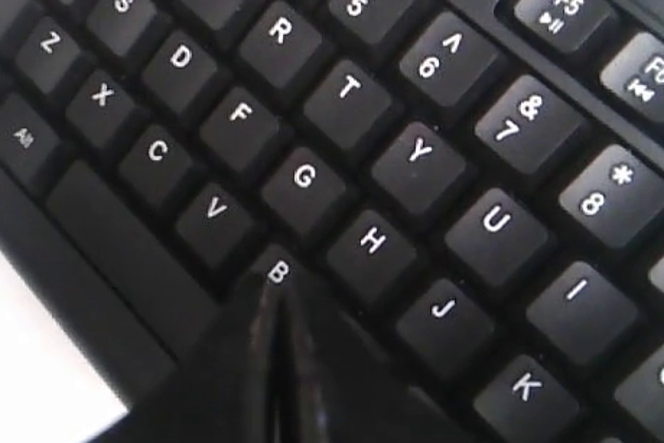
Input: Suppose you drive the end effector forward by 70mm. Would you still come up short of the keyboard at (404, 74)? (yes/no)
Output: no
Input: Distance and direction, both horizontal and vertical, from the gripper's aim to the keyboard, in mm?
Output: right: 25mm, up: 41mm
